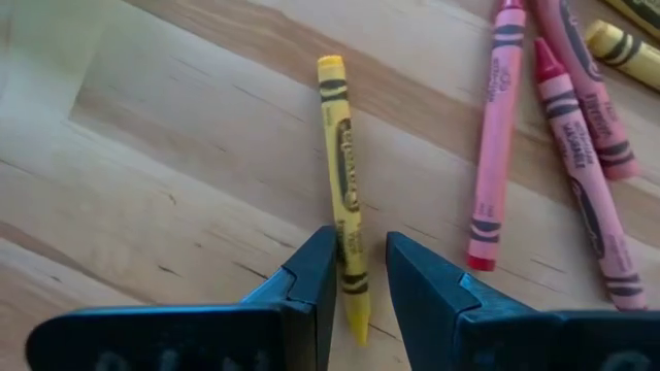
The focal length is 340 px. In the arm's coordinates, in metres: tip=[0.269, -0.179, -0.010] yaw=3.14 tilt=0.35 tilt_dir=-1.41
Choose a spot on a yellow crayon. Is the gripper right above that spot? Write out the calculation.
Yellow crayon: pixel (343, 196)
Spot straight below the gripper: (368, 242)
Offset right in the image ≈ -0.008 m
Offset up in the image ≈ 0.015 m
Image right, in the arm's axes = (cos(yaw), sin(yaw)) = (cos(3.14), sin(3.14)) = (-1.000, 0.002)
Image up, in the arm's axes = (-sin(yaw), cos(yaw)) = (-0.002, -1.000)
Move = offset right × image right + offset up × image up = -0.008 × (-1.000, 0.002) + 0.015 × (-0.002, -1.000) = (0.008, -0.015) m
Goal = tip + move = (0.269, -0.179) + (0.008, -0.015) = (0.277, -0.194) m
Distance to move = √(0.008² + (-0.015)²) = 0.017 m
Lined up (within 0.02 m)? 0.017 < 0.02, so yes
